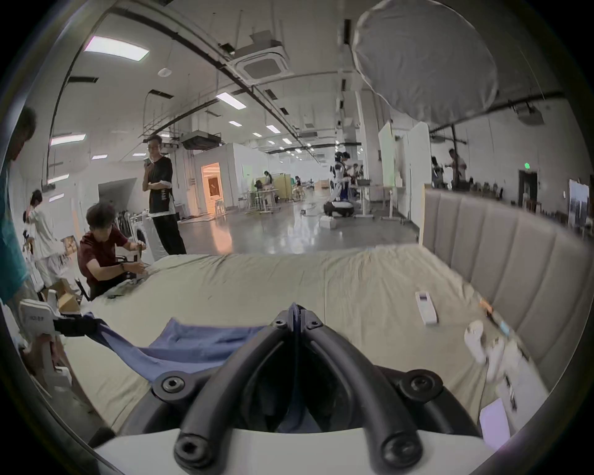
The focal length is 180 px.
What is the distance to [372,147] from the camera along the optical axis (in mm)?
4907

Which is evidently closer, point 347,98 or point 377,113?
point 377,113

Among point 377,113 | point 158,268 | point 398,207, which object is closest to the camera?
point 158,268

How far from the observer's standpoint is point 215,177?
6.96 m

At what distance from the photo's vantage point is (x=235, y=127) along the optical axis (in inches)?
260.06

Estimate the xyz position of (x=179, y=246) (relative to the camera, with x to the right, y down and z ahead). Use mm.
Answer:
(-1362, 96, 1740)

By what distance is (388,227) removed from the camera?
9.596 feet

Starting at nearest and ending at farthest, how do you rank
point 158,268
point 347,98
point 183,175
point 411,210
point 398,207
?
point 158,268 < point 411,210 < point 398,207 < point 347,98 < point 183,175

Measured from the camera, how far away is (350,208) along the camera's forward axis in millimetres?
3843

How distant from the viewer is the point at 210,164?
672.7 centimetres

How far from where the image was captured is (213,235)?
379.3cm

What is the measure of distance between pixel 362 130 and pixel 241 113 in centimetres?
498.9

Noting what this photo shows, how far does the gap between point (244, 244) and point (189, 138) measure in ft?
18.19

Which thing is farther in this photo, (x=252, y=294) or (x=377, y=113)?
(x=377, y=113)

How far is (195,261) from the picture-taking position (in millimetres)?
1050

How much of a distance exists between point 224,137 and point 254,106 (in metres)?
2.10

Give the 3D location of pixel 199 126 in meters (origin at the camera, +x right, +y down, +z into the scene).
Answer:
(-4.096, -4.659, 5.611)

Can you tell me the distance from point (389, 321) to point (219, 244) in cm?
320.2

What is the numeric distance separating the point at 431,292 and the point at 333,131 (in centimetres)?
800.3

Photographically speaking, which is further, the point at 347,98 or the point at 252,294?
the point at 347,98

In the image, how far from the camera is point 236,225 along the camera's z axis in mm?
4567

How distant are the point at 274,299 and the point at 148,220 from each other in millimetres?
2602

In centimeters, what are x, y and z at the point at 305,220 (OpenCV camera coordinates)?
(18.8, -42.0, 415.3)
